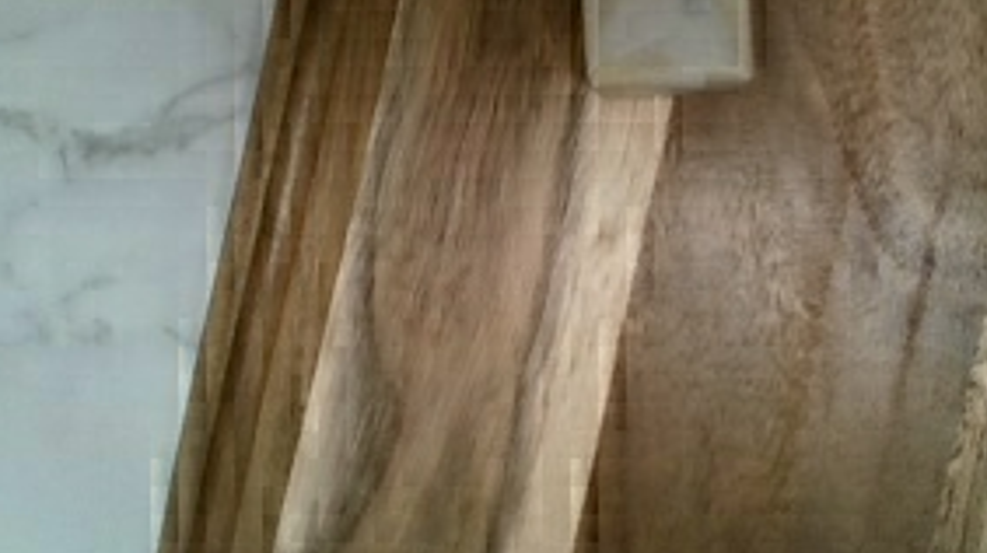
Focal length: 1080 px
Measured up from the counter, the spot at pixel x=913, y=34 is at 0.6 inches.
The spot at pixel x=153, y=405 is 0.0 inches above the counter.
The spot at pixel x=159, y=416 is 0.0 inches above the counter.
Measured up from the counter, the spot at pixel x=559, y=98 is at 0.6 inches.
